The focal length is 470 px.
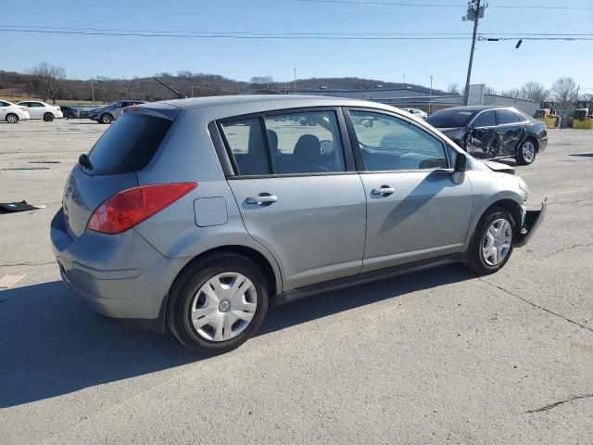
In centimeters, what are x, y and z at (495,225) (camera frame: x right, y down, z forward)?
(193, 3, 459)

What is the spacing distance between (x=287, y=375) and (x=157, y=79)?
3.30 metres

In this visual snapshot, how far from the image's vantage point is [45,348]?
3.36m

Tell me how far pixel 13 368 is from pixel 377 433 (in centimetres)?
237

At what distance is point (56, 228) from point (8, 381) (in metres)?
1.14

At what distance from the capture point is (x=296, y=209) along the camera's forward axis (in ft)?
11.0

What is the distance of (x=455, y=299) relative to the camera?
417 centimetres

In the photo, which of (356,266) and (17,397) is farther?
(356,266)

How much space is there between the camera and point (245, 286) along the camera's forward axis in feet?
10.8

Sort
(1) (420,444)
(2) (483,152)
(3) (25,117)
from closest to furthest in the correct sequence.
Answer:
(1) (420,444), (2) (483,152), (3) (25,117)

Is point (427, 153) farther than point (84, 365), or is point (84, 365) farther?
point (427, 153)

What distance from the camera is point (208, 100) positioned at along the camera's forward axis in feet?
11.5

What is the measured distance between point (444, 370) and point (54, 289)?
345 cm

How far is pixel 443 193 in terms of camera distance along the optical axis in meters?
4.11

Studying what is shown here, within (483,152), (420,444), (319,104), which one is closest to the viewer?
(420,444)

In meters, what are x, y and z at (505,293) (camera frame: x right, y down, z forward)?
(1.91, 0.65, 4.31)

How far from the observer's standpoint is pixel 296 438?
247cm

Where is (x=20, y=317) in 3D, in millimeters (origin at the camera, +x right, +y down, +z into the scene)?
(-2219, 765, 3803)

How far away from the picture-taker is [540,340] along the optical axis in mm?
3461

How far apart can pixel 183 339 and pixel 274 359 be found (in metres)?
0.63

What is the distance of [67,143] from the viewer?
18.8 metres

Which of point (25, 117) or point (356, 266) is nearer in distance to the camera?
point (356, 266)

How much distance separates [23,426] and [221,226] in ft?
5.08
